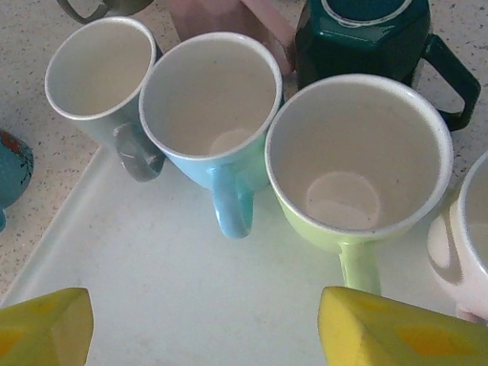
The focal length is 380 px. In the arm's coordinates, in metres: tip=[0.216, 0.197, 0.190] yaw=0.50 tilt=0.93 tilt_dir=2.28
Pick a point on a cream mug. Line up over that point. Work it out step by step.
Cream mug: at (466, 234)
Going straight down, the gripper lands at: (275, 328)
Gap right in the image ≈ 0.088 m
Gap up in the image ≈ 0.030 m
Image right, in the arm's axes = (cos(yaw), sin(yaw)) = (cos(0.50), sin(0.50)) = (0.878, 0.479)
Image up, in the arm's axes = (-sin(yaw), cos(yaw)) = (-0.479, 0.878)
Move = gap right × image right + gap up × image up = 0.088 × (0.878, 0.479) + 0.030 × (-0.479, 0.878) = (0.063, 0.068) m
New position = tip + move = (0.216, 0.197) + (0.063, 0.068) = (0.279, 0.265) m
Length of the move = √(0.063² + 0.068²) = 0.093 m
Lined up before the move (within 0.02 m)? 0.093 ≥ 0.02, so no
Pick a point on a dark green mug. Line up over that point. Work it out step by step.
Dark green mug: at (364, 24)
Going straight down, the gripper lands at: (275, 328)
Gap right in the image ≈ 0.069 m
Gap up in the image ≈ 0.139 m
Image right, in the arm's axes = (cos(yaw), sin(yaw)) = (cos(0.50), sin(0.50)) = (0.878, 0.479)
Image up, in the arm's axes = (-sin(yaw), cos(yaw)) = (-0.479, 0.878)
Move = gap right × image right + gap up × image up = 0.069 × (0.878, 0.479) + 0.139 × (-0.479, 0.878) = (-0.006, 0.155) m
New position = tip + move = (0.216, 0.197) + (-0.006, 0.155) = (0.210, 0.352) m
Length of the move = √((-0.006)² + 0.155²) = 0.155 m
Lined up before the move (within 0.02 m)? 0.155 ≥ 0.02, so no
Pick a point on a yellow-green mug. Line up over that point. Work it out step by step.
Yellow-green mug: at (360, 146)
Going straight down, the gripper lands at: (275, 328)
Gap right in the image ≈ 0.065 m
Gap up in the image ≈ 0.101 m
Image right, in the arm's axes = (cos(yaw), sin(yaw)) = (cos(0.50), sin(0.50)) = (0.878, 0.479)
Image up, in the arm's axes = (-sin(yaw), cos(yaw)) = (-0.479, 0.878)
Move = gap right × image right + gap up × image up = 0.065 × (0.878, 0.479) + 0.101 × (-0.479, 0.878) = (0.009, 0.120) m
New position = tip + move = (0.216, 0.197) + (0.009, 0.120) = (0.225, 0.317) m
Length of the move = √(0.009² + 0.120²) = 0.120 m
Lined up before the move (within 0.02 m)? 0.120 ≥ 0.02, so no
